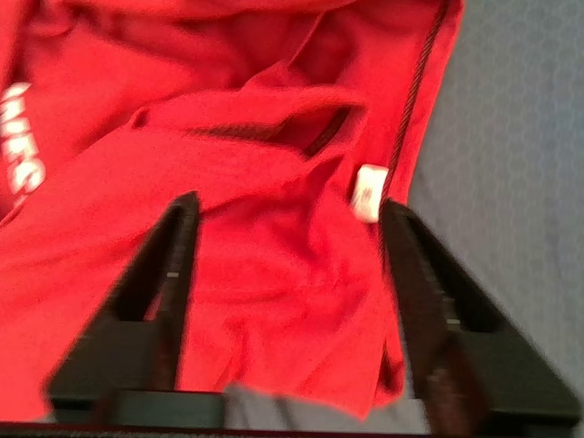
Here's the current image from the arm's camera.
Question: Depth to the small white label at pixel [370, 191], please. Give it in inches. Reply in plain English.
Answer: Close to 7.8 inches.

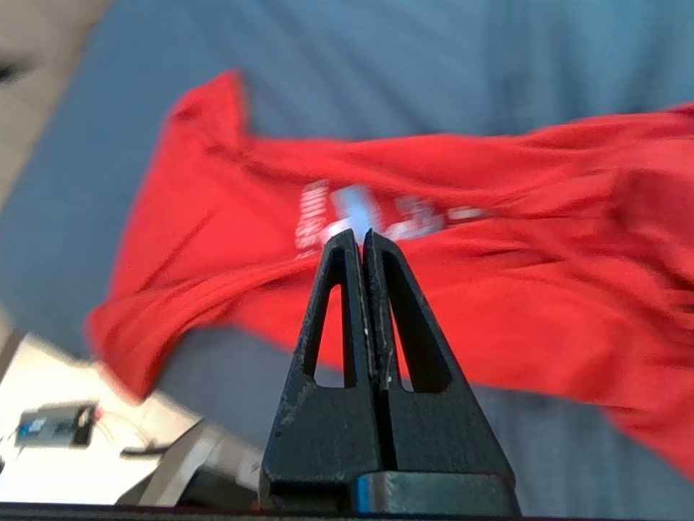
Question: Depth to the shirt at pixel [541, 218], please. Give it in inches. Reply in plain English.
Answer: Close to 12.5 inches.

